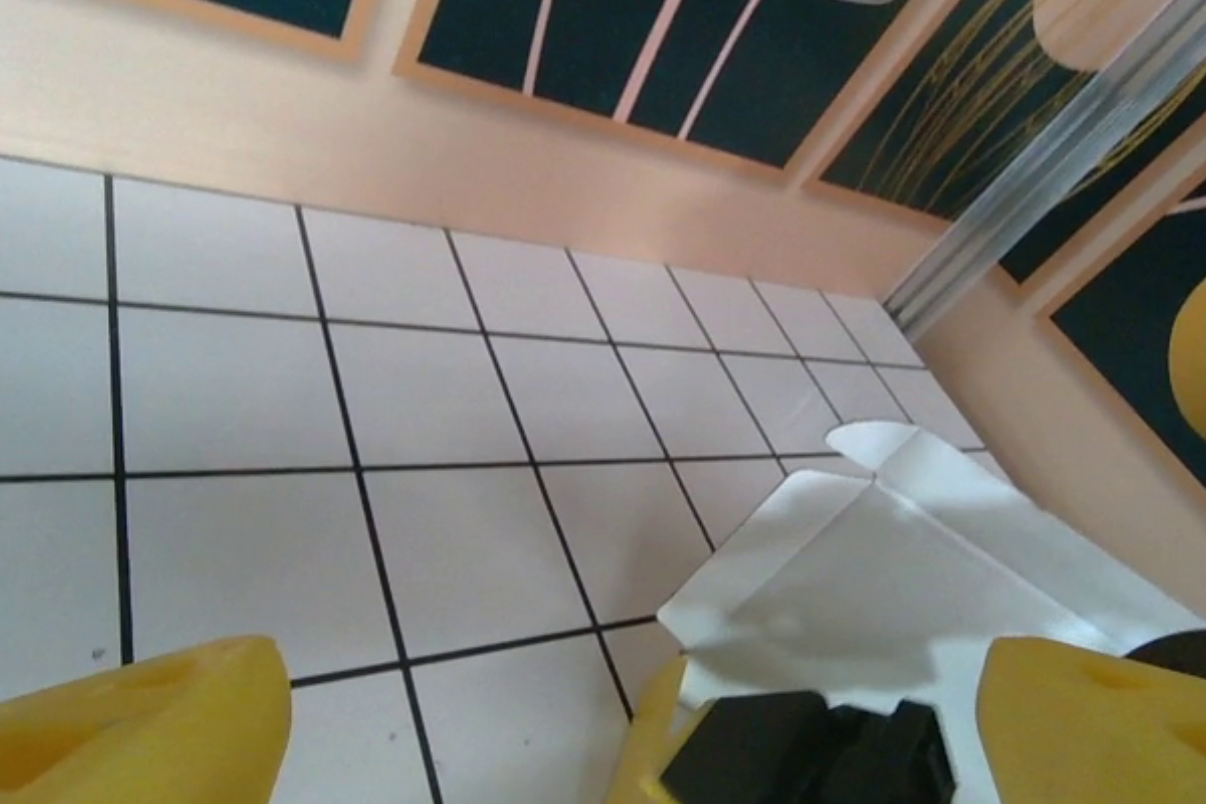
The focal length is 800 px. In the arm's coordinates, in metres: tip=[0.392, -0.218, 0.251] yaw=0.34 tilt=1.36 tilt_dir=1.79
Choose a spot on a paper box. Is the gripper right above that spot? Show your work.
Paper box: pixel (867, 591)
Spot straight below the gripper: below the picture
Offset right in the picture ≈ 0.174 m
Offset up in the picture ≈ 0.140 m
Picture right, in the arm's axes = (cos(yaw), sin(yaw)) = (cos(0.34), sin(0.34)) = (0.943, 0.333)
Picture up, in the arm's axes = (-sin(yaw), cos(yaw)) = (-0.333, 0.943)
Move = offset right × picture right + offset up × picture up = 0.174 × (0.943, 0.333) + 0.140 × (-0.333, 0.943) = (0.117, 0.190) m
Goal = tip + move = (0.392, -0.218) + (0.117, 0.190) = (0.509, -0.028) m
Length of the move = √(0.117² + 0.190²) = 0.223 m
Lined up (within 0.02 m)? 0.223 ≥ 0.02, so no
